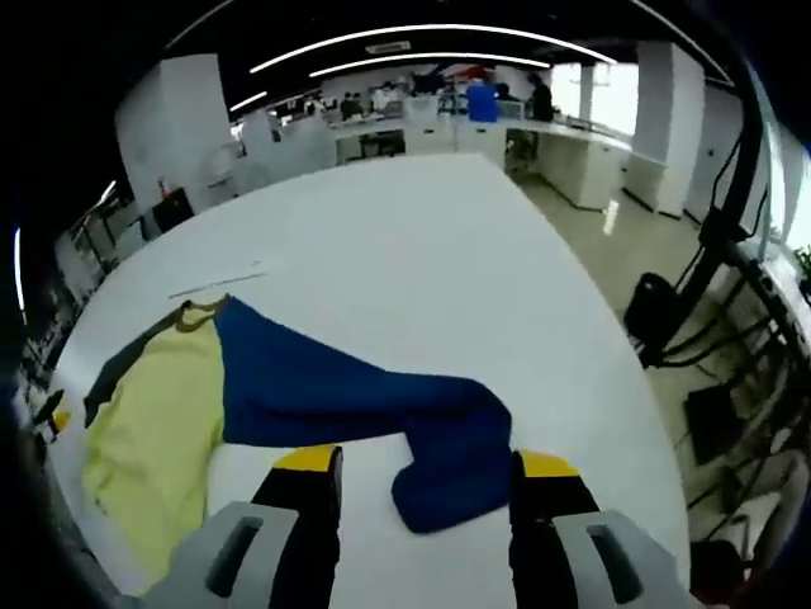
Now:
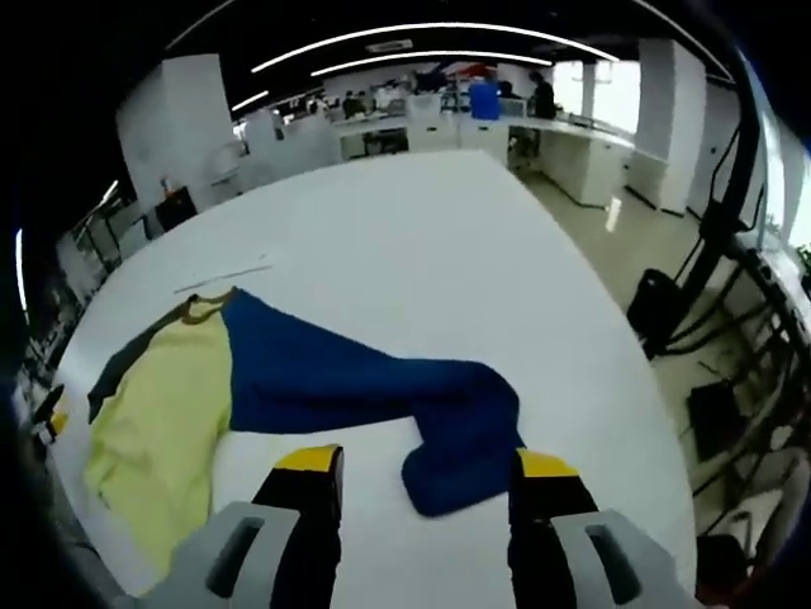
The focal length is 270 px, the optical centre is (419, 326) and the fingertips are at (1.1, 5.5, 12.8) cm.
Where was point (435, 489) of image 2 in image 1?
[426, 506]
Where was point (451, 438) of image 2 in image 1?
[442, 454]
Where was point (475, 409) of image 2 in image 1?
[466, 425]
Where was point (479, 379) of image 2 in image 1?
[470, 395]
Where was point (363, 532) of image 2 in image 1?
[357, 544]
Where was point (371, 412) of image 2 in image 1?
[363, 428]
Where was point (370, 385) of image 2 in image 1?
[362, 399]
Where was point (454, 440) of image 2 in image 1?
[445, 457]
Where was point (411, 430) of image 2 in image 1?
[401, 447]
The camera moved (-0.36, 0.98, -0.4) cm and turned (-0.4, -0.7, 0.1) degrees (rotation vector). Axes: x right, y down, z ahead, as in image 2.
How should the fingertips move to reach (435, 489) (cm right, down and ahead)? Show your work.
Match in image 1: (426, 506)
Lens distortion: too large to triangulate
Estimated depth ≈ 15.2 cm
Right of the camera ≈ 1.0 cm
Down from the camera ≈ 10.6 cm
From the fingertips = (right, down, depth) - fingertips = (1.0, 10.6, 15.2) - (1.1, 5.5, 12.8) = (-0.1, 5.1, 2.4) cm
Would closing now pinch that exact spot? no
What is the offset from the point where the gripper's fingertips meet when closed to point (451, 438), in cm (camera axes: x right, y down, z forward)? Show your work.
Match in image 1: (442, 454)
Lens distortion: too large to triangulate
Estimated depth ≈ 17.3 cm
Right of the camera ≈ 2.2 cm
Down from the camera ≈ 7.6 cm
From the fingertips = (right, down, depth) - fingertips = (2.2, 7.6, 17.3) - (1.1, 5.5, 12.8) = (1.1, 2.1, 4.5) cm
Would closing now pinch that exact spot? no
